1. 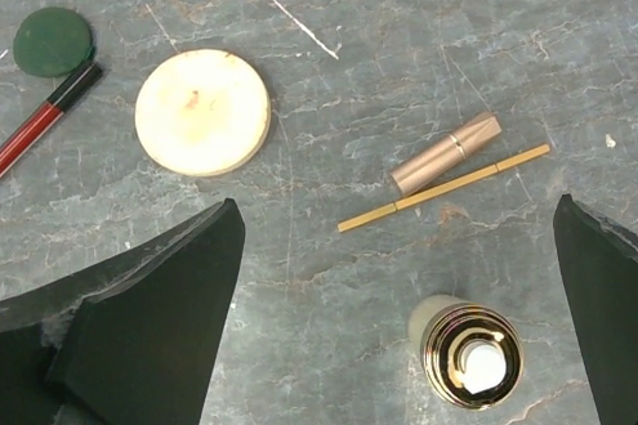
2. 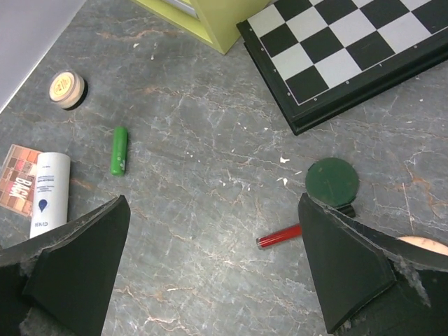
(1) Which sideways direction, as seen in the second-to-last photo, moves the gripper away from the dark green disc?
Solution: right
